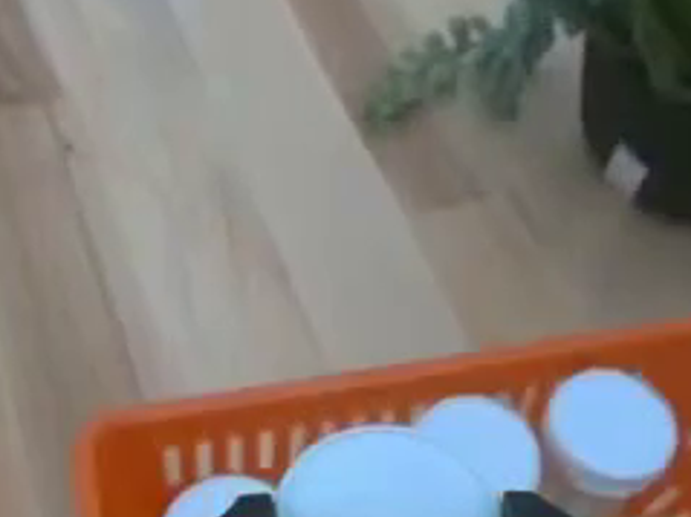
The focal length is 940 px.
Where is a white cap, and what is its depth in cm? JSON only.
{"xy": [614, 434], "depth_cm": 19.3}
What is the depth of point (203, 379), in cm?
26.7
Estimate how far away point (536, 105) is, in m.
0.34
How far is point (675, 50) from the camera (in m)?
0.25
